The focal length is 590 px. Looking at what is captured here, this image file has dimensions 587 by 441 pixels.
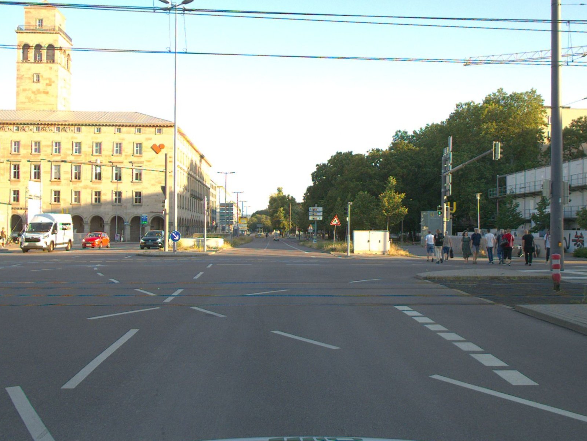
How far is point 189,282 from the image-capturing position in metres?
16.0

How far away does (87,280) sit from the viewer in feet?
54.2

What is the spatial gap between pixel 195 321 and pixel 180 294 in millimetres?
3639

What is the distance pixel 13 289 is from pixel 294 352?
9726mm

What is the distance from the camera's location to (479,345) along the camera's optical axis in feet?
24.5

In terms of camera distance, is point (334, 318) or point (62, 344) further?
point (334, 318)

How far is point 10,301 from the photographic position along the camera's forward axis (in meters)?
11.6

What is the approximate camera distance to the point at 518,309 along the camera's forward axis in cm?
1048

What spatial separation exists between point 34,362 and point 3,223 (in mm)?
61163

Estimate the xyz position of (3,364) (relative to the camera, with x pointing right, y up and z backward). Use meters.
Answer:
(-3.10, -1.47, -6.29)

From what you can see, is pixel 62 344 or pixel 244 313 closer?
pixel 62 344

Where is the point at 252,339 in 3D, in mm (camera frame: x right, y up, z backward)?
(-529, -1477, -7720)

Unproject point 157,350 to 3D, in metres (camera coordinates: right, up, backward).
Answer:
(-1.62, -1.48, -7.05)

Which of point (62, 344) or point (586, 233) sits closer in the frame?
point (62, 344)

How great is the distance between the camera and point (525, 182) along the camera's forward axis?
2710 inches

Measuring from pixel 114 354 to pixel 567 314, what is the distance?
683 centimetres

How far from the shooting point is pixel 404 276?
61.6ft

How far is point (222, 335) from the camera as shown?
8.10 m

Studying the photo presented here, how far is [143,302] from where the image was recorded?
11490 millimetres

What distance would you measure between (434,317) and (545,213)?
51.5m

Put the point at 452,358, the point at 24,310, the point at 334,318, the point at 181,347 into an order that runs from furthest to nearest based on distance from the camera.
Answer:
the point at 24,310, the point at 334,318, the point at 181,347, the point at 452,358

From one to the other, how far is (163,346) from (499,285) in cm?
1152

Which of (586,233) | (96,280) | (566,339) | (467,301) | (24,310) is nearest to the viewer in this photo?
(566,339)
